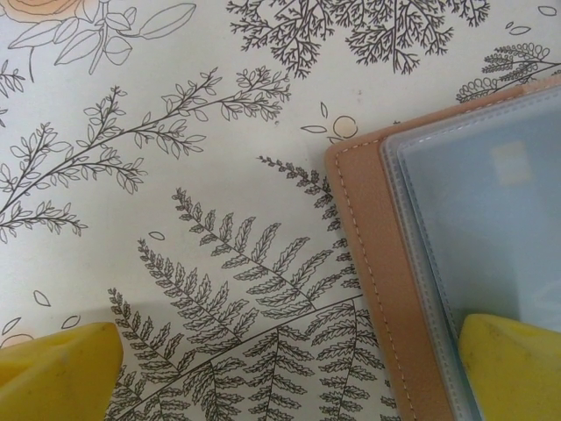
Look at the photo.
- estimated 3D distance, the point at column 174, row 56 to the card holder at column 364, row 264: 89 mm.
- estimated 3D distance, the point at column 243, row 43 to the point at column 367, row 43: 40 mm.
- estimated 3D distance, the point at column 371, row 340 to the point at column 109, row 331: 74 mm.
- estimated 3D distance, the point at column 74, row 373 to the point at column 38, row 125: 82 mm.
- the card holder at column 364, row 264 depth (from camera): 101 mm.
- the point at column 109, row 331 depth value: 89 mm.
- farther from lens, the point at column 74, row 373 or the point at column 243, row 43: The point at column 243, row 43.
